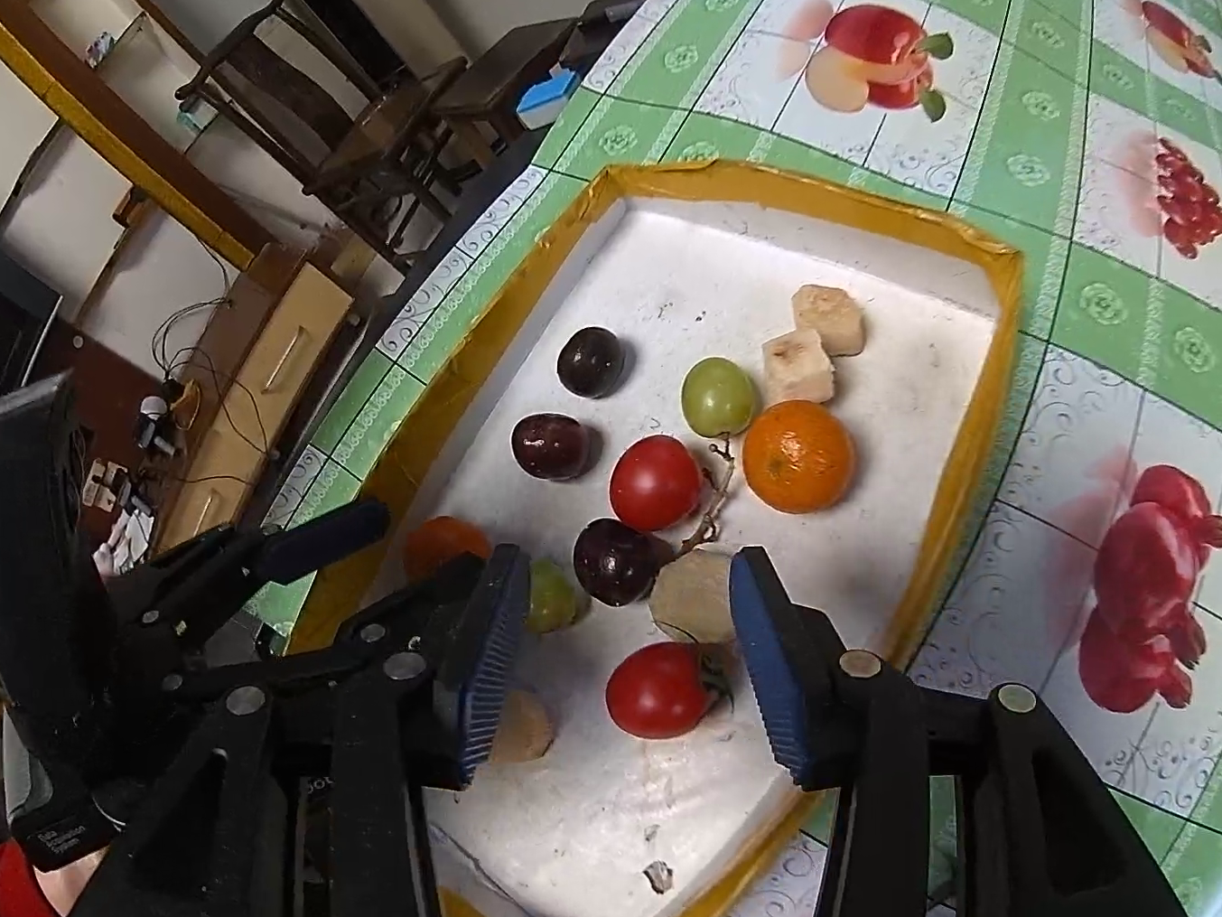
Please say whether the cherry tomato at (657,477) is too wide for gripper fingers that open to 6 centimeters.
no

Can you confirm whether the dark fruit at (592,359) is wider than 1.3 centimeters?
yes

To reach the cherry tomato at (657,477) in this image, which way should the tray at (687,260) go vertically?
down

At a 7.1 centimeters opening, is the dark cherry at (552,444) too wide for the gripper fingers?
no

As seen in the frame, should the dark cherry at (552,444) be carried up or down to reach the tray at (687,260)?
up

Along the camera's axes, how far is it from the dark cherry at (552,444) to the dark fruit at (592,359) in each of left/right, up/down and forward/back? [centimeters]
right: 1.4, then up: 3.2, then forward: 1.2

